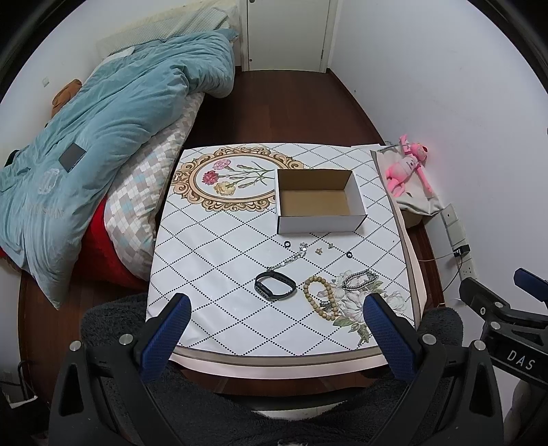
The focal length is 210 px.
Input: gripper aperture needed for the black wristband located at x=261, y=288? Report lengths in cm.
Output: 7.1
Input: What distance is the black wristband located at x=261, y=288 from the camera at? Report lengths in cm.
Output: 37.9
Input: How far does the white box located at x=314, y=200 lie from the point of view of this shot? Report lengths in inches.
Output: 19.0
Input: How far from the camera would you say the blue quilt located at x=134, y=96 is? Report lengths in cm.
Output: 43.4
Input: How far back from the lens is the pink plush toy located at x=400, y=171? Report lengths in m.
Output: 0.834
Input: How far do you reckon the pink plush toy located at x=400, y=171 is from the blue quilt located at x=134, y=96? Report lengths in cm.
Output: 110.3
